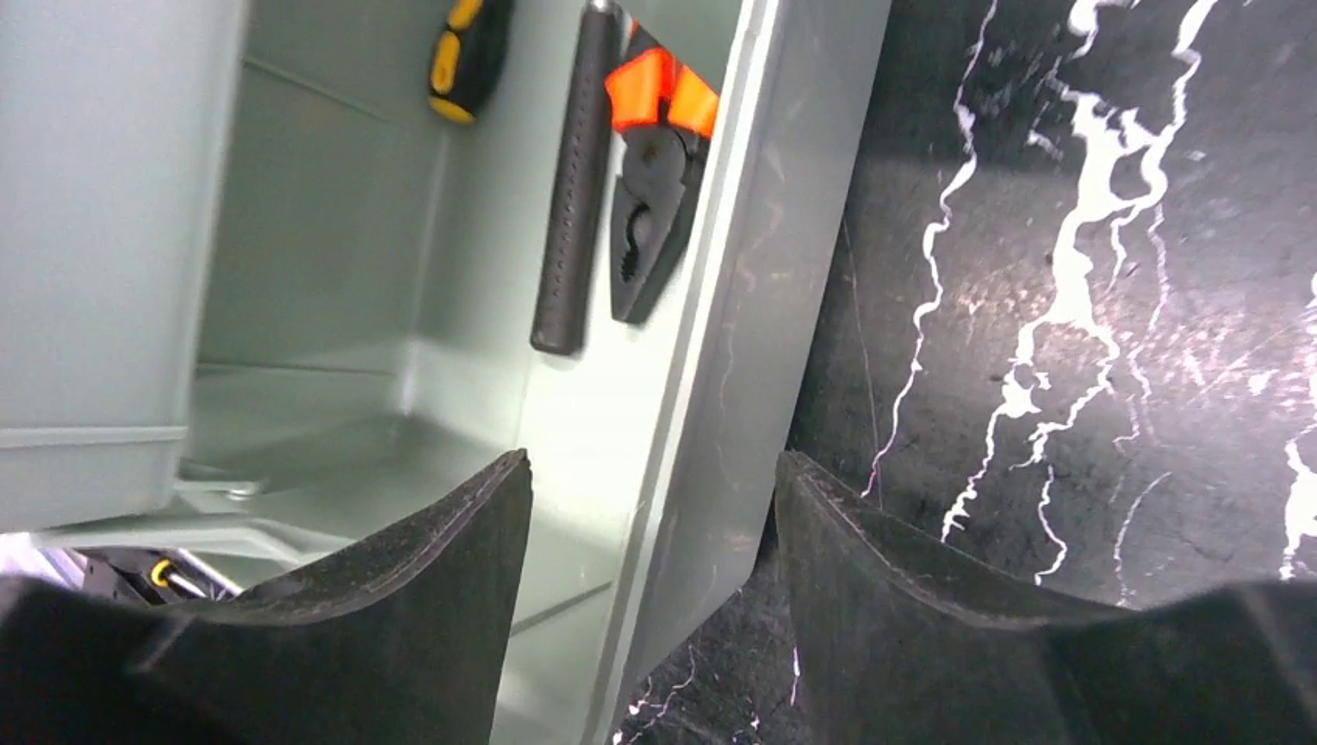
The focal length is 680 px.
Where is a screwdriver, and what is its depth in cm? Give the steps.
Pixel: (463, 69)
Endpoints: (434, 50), (501, 65)
Span in pixels = sqrt((501 - 434)**2 + (65 - 50)**2) = 69 px
Physical span ~ 2.7 cm
Depth = focal length * physical span / span in pixels = 680 * 2.7 / 69 = 26.6 cm
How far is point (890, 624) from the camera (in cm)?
7.5
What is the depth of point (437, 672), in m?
0.086
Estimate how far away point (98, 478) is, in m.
0.158
